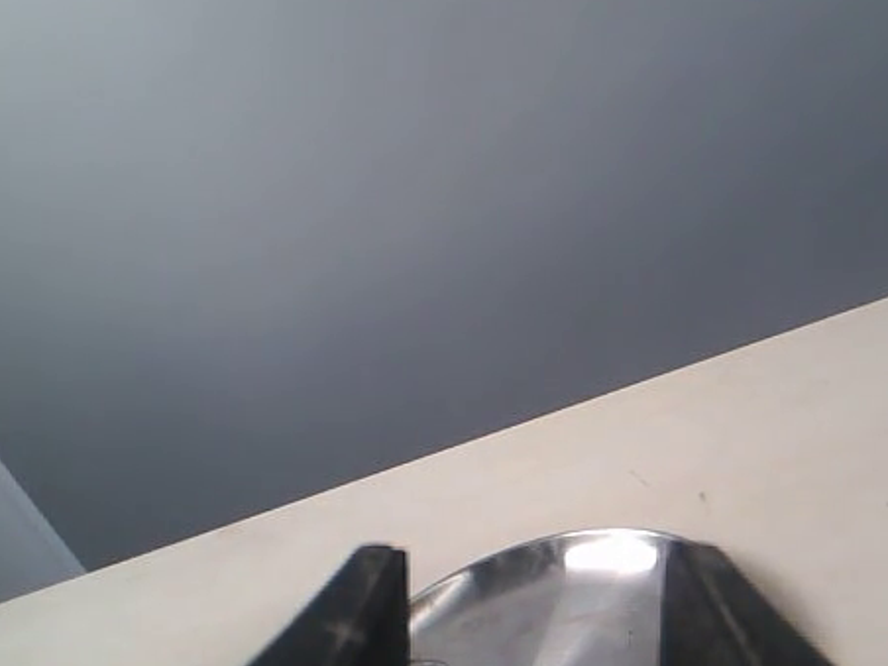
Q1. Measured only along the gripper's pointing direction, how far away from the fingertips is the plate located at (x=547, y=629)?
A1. 32.1 centimeters in the pointing direction.

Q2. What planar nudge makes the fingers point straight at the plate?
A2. You'd go 0.7 centimeters right and 23.7 centimeters down.

